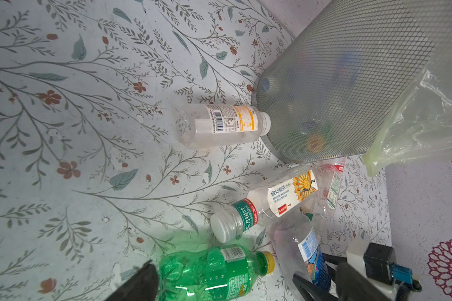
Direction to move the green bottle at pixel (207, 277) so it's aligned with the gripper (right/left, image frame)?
right
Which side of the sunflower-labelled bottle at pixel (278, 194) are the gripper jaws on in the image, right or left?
left
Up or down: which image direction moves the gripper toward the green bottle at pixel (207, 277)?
down
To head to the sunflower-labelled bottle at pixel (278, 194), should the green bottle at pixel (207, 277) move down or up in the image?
up
